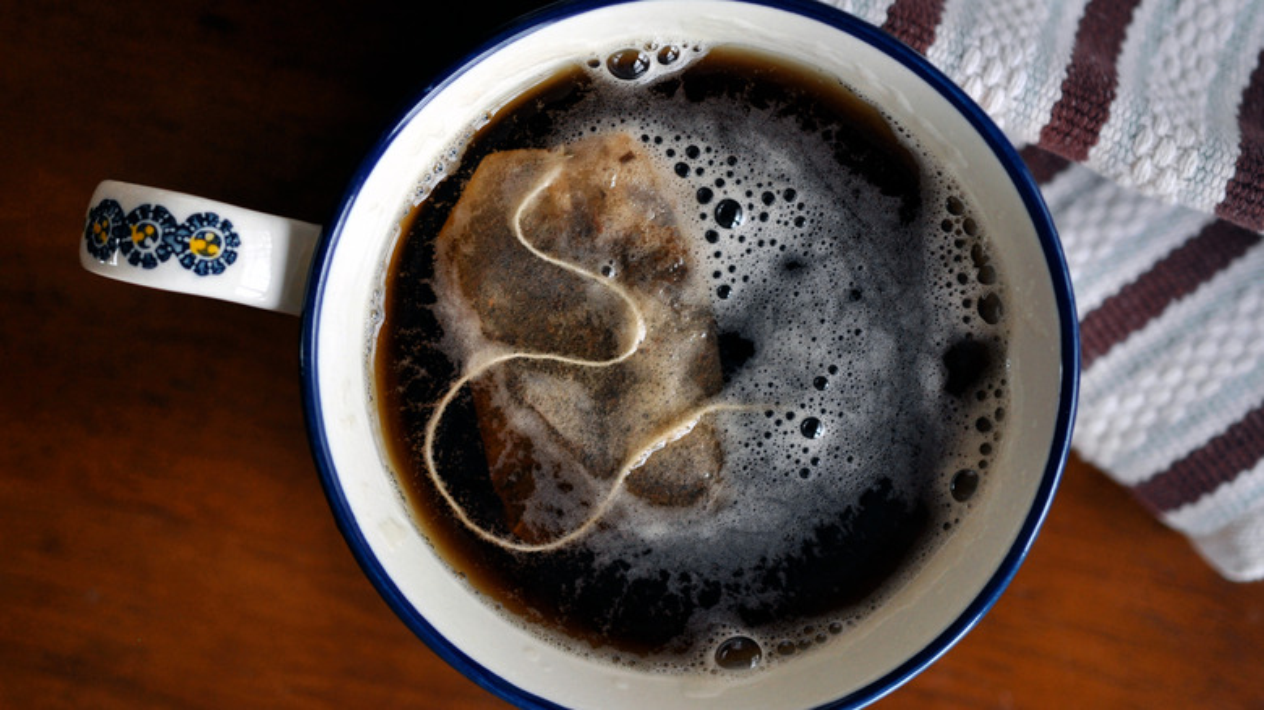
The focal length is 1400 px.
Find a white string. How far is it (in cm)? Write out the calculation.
Pixel: (567, 360)
Endpoints: (538, 551), (561, 166)
Span in the image = √((561 - 538)² + (551 - 166)²) = 386 px
Real span ≈ 5.3 cm
Depth = focal length × real span / span in the image = 1400 × 5.3 / 386 = 19.2 cm
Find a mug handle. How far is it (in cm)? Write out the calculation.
Pixel: (196, 247)
Endpoints: (85, 222), (308, 269)
Span in the image = √((308 - 85)² + (269 - 222)²) = 228 px
Real span ≈ 2.7 cm
Depth = focal length × real span / span in the image = 1400 × 2.7 / 228 = 16.6 cm
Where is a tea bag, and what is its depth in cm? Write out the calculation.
Pixel: (580, 334)
Endpoints: (542, 149), (600, 513)
Span in the image = √((600 - 542)² + (513 - 149)²) = 369 px
Real span ≈ 5.1 cm
Depth = focal length × real span / span in the image = 1400 × 5.1 / 369 = 19.3 cm
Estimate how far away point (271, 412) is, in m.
0.203
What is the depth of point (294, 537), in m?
0.204
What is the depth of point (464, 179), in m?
0.194
